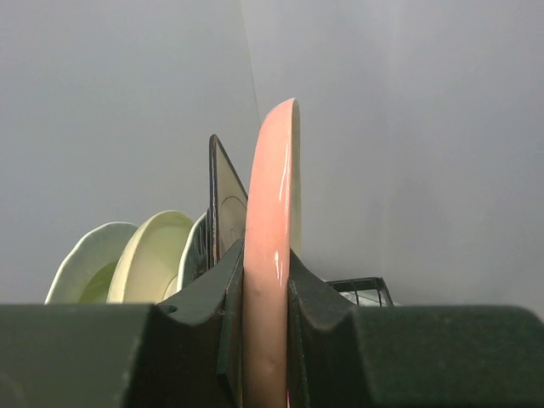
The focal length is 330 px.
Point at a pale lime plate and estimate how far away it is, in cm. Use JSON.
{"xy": [156, 254], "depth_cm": 22.4}
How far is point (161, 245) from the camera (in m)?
0.234
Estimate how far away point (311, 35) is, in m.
0.497
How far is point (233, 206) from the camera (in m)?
0.245
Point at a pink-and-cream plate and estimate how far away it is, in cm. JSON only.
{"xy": [274, 178], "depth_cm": 11.6}
